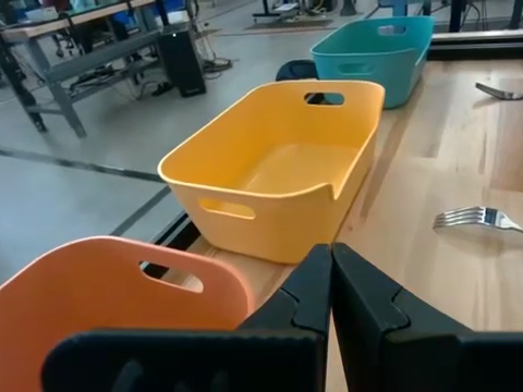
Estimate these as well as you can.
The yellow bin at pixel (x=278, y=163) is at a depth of 39.7 centimeters.
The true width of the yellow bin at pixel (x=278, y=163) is 20.8 centimeters.
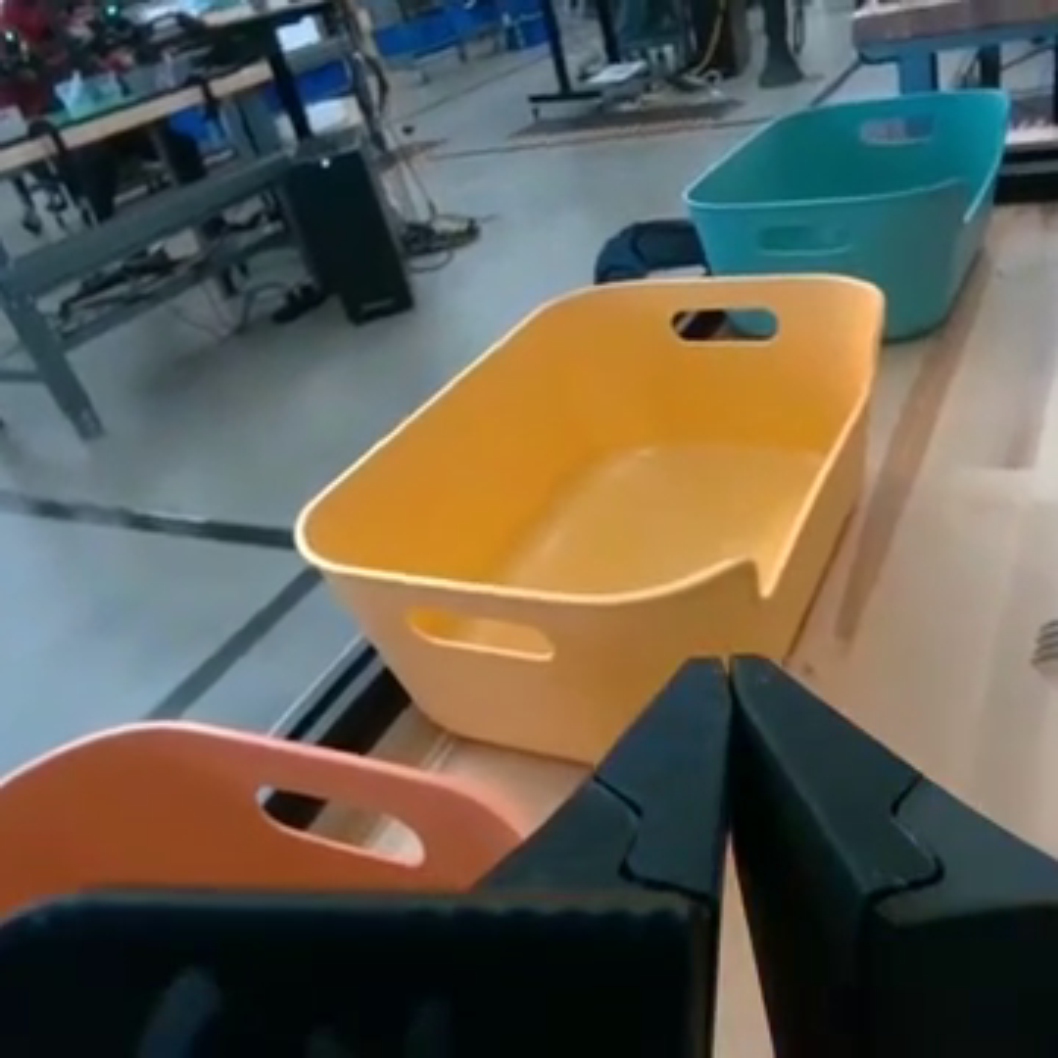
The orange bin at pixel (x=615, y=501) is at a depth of 40.2 centimeters.
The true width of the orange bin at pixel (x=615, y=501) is 20.9 centimeters.
